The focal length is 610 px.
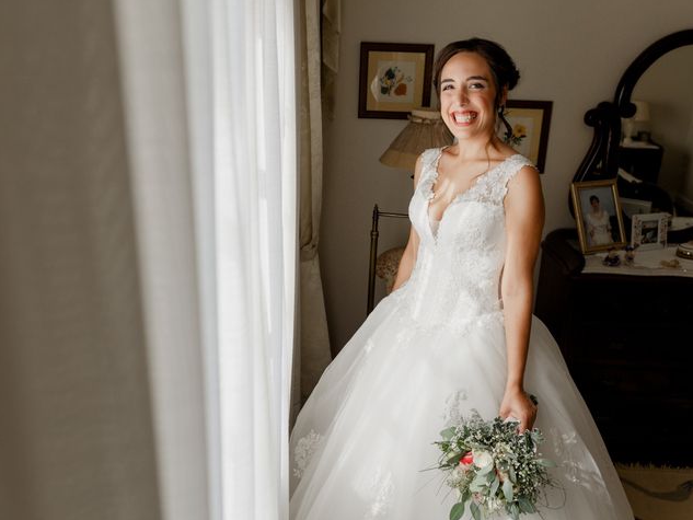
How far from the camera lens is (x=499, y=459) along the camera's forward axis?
1297 mm

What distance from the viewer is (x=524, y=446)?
132cm

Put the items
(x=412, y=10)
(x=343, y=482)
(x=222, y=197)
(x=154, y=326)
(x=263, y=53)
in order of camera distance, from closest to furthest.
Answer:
(x=154, y=326), (x=222, y=197), (x=263, y=53), (x=343, y=482), (x=412, y=10)

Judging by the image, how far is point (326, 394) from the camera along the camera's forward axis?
6.62 ft

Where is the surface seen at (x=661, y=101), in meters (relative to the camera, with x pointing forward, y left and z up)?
(2.84, -1.46, 0.74)

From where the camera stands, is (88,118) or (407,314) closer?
(88,118)

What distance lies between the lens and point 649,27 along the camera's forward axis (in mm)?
2766

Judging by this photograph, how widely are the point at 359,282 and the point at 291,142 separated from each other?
151 cm

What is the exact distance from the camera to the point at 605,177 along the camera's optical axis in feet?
9.61

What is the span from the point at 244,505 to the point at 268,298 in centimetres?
50

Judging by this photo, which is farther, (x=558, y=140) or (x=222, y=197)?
(x=558, y=140)

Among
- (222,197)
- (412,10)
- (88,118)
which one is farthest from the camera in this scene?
(412,10)

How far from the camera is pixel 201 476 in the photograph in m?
0.50

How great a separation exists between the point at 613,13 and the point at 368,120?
3.91 ft

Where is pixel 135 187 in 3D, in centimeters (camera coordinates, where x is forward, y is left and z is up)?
(41, 14, 5)

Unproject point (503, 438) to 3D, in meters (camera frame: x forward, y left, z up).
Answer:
(1.34, -0.34, -0.39)

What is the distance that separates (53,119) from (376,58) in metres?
2.64

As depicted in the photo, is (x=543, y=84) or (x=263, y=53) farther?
(x=543, y=84)

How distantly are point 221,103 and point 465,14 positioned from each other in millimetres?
2350

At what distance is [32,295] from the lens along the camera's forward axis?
0.30 metres

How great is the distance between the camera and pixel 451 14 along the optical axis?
2748 millimetres

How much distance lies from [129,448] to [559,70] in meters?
2.85

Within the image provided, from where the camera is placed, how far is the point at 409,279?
78.9 inches
